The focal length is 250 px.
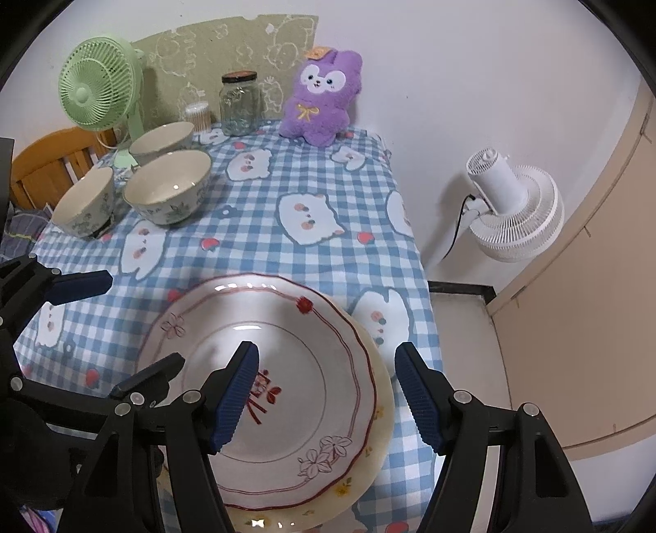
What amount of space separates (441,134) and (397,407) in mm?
634

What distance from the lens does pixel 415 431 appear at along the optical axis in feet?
0.639

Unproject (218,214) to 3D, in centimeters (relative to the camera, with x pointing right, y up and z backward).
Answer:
(-14.6, 9.2, -31.4)

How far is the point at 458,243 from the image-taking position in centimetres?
89.7

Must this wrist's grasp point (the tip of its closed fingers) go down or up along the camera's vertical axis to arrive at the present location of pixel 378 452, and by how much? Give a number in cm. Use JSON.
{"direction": "down", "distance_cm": 8.8}

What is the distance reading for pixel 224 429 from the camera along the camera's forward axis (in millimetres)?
71

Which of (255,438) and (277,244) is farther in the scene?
(277,244)

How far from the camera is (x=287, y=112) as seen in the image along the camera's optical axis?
415 millimetres

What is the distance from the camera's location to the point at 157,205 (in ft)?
0.738

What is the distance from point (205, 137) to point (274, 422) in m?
0.555

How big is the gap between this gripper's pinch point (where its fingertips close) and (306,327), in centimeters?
6.7

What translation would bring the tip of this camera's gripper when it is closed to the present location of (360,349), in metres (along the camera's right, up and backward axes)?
(0.024, -0.013, -0.050)

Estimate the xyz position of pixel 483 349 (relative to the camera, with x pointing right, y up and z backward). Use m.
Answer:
(0.784, -0.336, -1.054)

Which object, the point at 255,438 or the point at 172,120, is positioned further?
the point at 172,120

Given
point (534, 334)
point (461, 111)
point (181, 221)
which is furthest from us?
point (534, 334)

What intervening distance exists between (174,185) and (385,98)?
0.482 m

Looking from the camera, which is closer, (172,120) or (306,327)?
(306,327)

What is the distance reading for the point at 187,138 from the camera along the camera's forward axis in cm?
31.8

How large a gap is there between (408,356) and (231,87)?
1.721 ft

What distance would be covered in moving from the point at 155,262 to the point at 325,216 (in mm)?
231

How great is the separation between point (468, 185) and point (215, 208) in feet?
2.324

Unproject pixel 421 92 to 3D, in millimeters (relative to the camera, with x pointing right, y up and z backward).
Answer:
(221, 440, -434)

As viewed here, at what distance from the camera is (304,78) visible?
0.370 meters

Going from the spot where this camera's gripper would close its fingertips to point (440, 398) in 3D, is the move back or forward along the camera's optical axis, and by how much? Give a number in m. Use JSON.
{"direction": "back", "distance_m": 0.054}

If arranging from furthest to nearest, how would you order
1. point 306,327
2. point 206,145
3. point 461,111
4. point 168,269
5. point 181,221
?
point 461,111 > point 206,145 > point 181,221 > point 168,269 > point 306,327

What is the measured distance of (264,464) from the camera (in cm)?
14.4

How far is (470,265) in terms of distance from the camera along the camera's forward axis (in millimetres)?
1025
